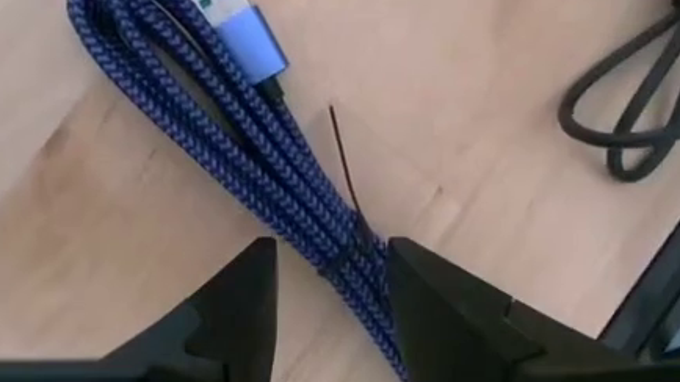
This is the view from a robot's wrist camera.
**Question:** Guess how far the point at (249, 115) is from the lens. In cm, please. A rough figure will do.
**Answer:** 12 centimeters

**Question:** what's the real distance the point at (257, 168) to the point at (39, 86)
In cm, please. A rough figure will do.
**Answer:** 5 centimeters

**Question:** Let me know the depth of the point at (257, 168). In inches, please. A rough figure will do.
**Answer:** 5 inches

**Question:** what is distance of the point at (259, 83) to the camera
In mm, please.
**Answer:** 116 millimeters

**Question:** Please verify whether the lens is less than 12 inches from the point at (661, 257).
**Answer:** Yes

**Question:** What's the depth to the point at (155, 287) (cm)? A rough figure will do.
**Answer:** 12 centimeters

